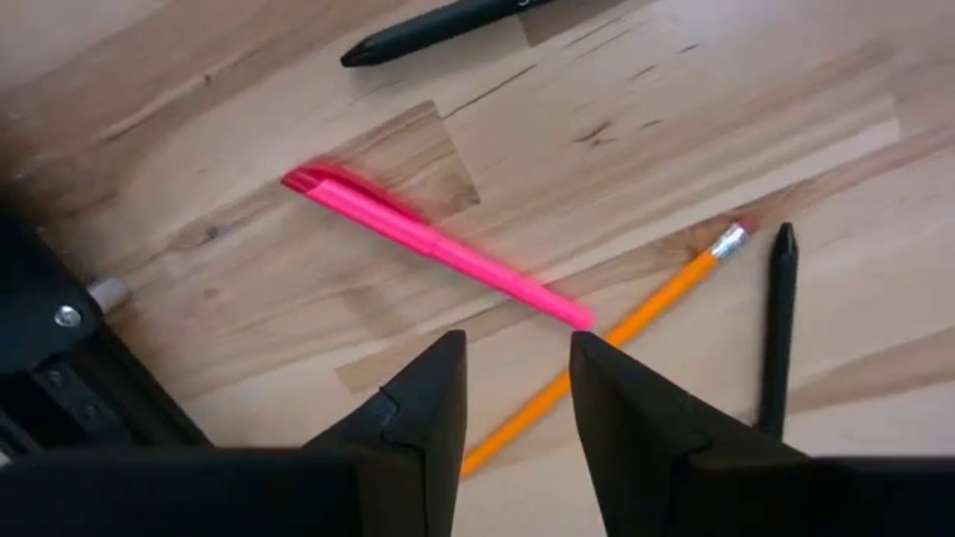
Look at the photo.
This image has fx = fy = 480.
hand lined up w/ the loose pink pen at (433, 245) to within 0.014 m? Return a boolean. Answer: false
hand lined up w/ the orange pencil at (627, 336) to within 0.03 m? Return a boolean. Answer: false
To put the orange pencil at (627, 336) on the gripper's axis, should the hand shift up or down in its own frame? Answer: down
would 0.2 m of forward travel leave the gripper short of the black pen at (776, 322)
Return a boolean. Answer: false
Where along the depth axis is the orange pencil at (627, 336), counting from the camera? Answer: 0.212 m
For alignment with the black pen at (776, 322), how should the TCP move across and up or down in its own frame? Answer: 0.116 m to the right / 0.035 m down
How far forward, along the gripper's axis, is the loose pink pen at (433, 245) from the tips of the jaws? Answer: 0.088 m
